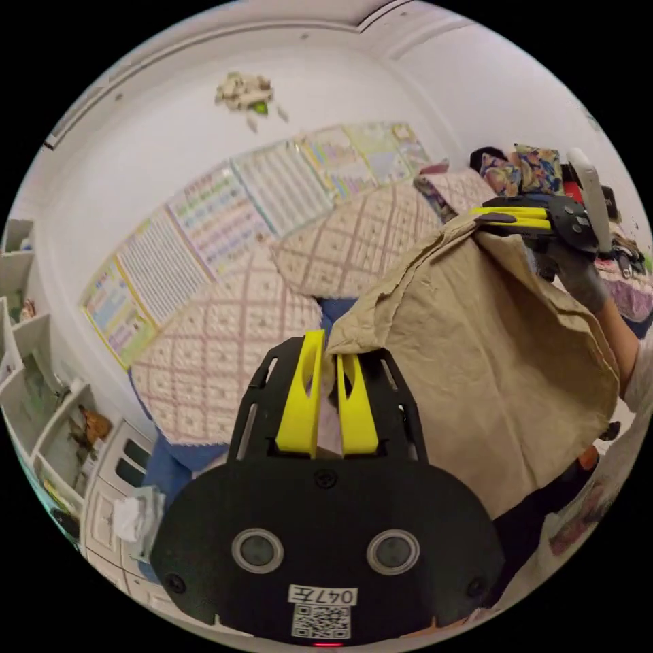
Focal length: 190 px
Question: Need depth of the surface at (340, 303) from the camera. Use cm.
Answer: 74.7 centimeters

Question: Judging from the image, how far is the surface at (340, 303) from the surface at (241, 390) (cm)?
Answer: 51.6 centimeters

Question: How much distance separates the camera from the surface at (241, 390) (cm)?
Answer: 66.8 centimeters

